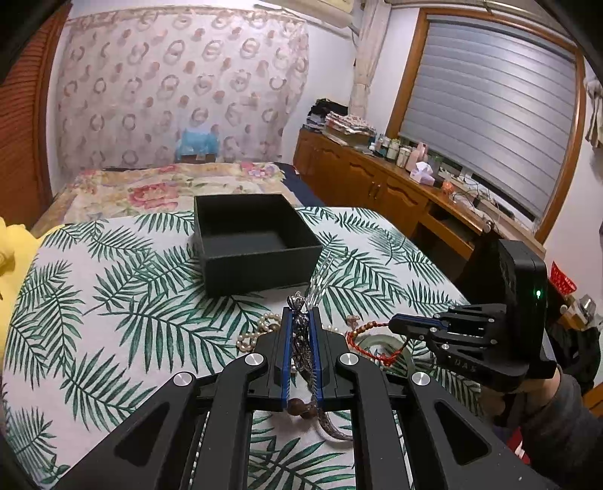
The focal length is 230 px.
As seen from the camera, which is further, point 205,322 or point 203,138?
point 203,138

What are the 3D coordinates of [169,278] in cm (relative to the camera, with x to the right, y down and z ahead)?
(-15.0, 2.5, 23.4)

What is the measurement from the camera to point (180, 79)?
50.07 inches

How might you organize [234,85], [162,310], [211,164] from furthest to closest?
1. [234,85]
2. [211,164]
3. [162,310]

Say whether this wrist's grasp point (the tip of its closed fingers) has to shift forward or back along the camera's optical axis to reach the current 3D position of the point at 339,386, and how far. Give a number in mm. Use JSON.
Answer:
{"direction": "back", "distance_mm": 61}

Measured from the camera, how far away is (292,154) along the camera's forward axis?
223.1 cm

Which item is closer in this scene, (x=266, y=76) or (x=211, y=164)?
(x=211, y=164)

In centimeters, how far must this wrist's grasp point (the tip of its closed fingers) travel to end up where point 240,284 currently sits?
12.3

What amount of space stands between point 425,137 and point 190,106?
194.9 cm

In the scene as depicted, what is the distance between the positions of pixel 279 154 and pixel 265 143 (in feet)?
0.642

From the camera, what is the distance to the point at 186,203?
91.0 cm

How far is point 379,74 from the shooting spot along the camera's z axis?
1.579 m

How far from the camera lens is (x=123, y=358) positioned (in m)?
0.147

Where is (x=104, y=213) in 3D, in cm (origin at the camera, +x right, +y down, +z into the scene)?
(-83.1, -18.1, 70.5)

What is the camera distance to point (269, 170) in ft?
4.586

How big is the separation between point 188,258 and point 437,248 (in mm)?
1563

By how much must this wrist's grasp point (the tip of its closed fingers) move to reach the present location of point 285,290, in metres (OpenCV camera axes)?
(-0.018, 0.004, 0.136)

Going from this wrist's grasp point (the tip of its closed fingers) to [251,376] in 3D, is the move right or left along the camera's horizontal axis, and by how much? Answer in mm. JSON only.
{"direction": "left", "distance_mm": 17}

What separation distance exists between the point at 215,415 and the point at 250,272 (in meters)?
0.182

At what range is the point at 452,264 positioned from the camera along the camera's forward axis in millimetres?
1291

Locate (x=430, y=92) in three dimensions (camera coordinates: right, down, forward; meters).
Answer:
(1.043, -1.321, 1.303)

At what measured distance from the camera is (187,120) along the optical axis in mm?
1542

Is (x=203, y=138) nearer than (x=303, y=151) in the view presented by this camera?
Yes

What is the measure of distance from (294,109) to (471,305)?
225.6cm

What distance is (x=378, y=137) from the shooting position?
1.748 metres

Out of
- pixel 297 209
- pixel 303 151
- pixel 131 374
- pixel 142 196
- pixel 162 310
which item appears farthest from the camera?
pixel 303 151

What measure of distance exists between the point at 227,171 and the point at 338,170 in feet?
2.913
